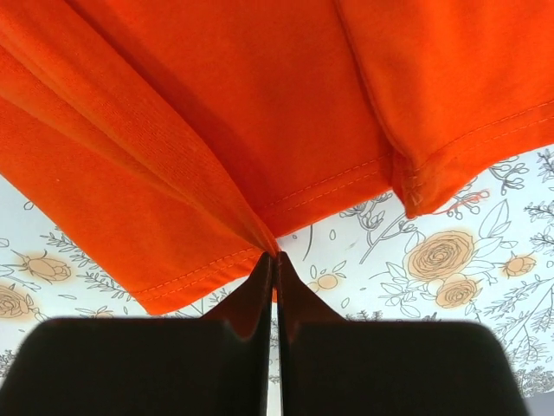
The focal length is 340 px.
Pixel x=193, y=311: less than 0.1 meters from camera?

nope

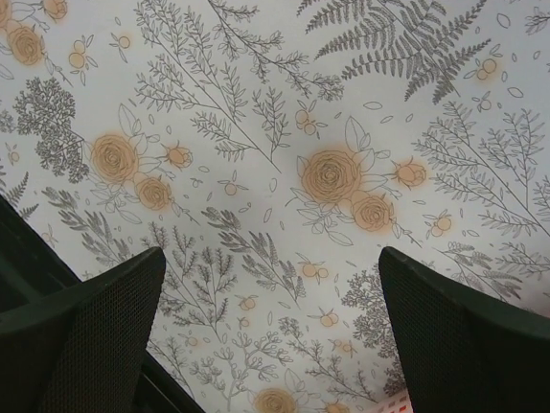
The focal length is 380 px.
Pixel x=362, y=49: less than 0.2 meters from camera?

nope

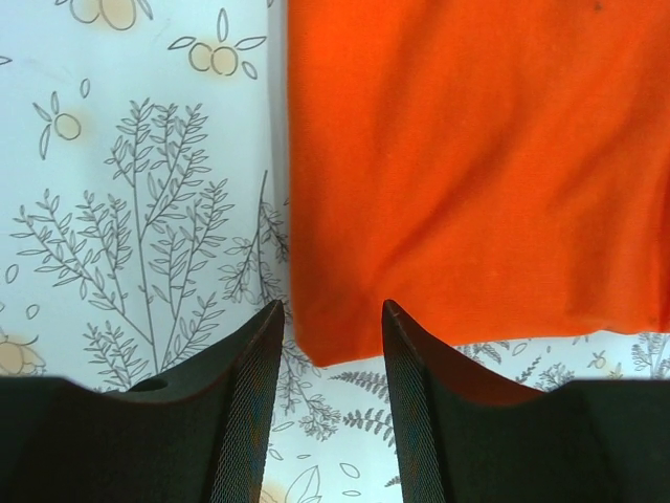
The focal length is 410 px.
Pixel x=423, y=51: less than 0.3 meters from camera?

yep

